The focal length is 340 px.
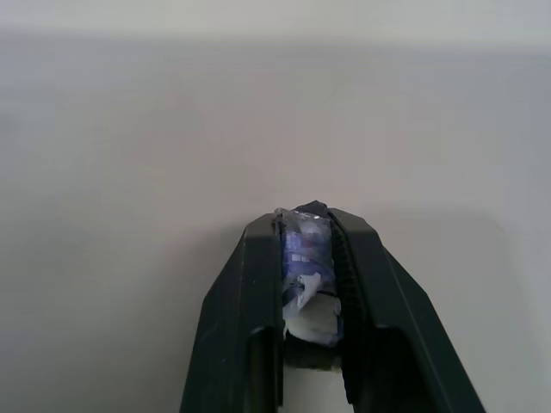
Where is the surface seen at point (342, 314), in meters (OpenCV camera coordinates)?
(0.014, 0.021, 0.067)

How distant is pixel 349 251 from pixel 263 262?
18mm

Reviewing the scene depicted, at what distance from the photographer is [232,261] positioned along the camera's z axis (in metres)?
0.072

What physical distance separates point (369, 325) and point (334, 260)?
0.066 feet

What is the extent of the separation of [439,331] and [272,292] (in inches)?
1.17

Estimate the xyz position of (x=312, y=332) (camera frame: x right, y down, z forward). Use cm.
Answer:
(0.8, 2.5, 6.6)

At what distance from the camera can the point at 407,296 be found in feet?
0.202

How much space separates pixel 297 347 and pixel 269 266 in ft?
0.056

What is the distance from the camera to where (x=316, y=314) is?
2.68 inches

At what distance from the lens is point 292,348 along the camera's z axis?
0.222ft

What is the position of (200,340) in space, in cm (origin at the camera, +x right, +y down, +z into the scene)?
(-1.2, 2.3, 5.8)

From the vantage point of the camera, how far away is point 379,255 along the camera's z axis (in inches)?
2.71

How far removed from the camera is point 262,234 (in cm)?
7.9

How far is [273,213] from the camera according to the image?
0.095 meters

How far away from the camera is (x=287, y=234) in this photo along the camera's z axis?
0.081 metres

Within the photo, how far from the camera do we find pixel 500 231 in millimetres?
120
